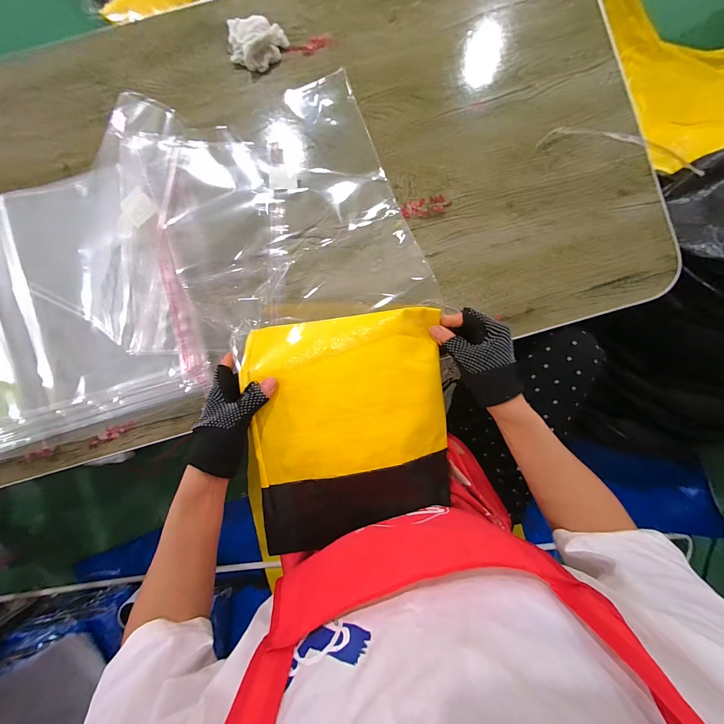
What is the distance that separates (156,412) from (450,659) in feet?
1.45

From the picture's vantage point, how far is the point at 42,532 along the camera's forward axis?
0.93 m

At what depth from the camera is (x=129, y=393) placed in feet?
1.46

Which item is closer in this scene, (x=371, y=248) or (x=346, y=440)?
(x=346, y=440)

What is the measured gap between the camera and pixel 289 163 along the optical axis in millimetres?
446

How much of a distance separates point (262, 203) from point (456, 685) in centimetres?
52.5

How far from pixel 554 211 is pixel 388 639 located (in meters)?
0.54

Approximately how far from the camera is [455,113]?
1.497 feet

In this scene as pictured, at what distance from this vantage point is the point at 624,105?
1.496 ft

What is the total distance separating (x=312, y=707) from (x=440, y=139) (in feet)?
1.99

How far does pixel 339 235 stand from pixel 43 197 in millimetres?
398

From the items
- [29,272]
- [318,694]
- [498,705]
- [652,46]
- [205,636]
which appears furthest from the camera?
[652,46]

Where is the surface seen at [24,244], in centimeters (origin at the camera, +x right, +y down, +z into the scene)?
(-46.8, -16.3, 43.8)

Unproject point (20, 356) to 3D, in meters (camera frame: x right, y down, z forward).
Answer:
(-0.475, -0.008, 0.439)

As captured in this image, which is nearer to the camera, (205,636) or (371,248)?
(205,636)

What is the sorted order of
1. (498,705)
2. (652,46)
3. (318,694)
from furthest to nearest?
(652,46) → (318,694) → (498,705)

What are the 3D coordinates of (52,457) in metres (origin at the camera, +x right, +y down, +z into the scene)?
(-0.437, 0.135, 0.446)

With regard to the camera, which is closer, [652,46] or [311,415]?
[311,415]

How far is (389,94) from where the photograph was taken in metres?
0.46

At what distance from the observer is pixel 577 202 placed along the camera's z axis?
45.5cm

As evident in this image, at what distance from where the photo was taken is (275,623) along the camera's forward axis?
10.31 inches

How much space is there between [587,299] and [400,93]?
1.312 ft

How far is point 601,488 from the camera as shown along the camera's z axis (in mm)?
353
